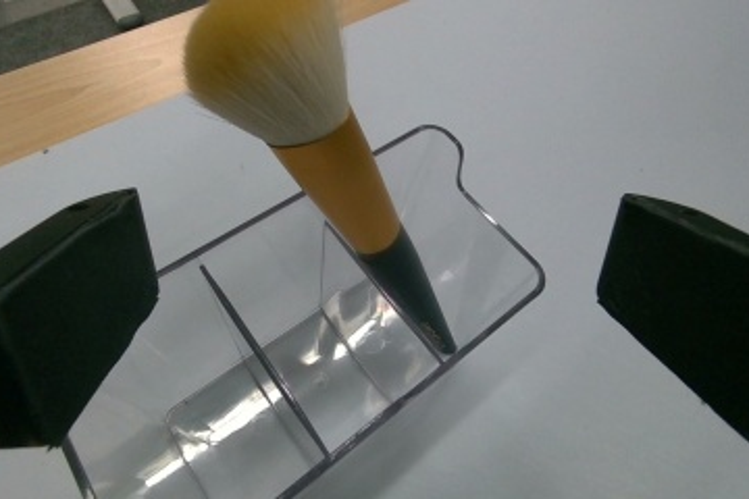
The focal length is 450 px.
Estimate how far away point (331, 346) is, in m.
0.209
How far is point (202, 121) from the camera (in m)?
0.267
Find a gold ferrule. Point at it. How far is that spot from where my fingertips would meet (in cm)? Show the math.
Where the fingertips would meet: at (371, 230), depth ≈ 10.8 cm
Gold ferrule: at (331, 165), depth ≈ 10.4 cm
Ahead = object depth − fingertip depth = 10.4 − 10.8 = -0.4 cm
Right of the fingertips ≈ -0.9 cm
Down from the fingertips ≈ -1.5 cm
Total distance = √(ahead² + right² + down²) = √((-0.4)² + (-0.9)² + (-1.5)²) = 1.8 cm
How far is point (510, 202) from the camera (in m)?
0.258
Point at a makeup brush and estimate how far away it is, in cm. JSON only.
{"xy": [265, 61], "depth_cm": 7.7}
